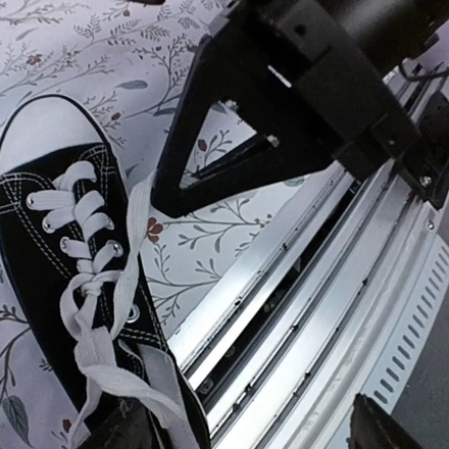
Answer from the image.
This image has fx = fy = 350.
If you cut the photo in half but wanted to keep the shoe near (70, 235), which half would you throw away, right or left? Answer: Right.
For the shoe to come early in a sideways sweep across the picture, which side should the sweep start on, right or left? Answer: Left.
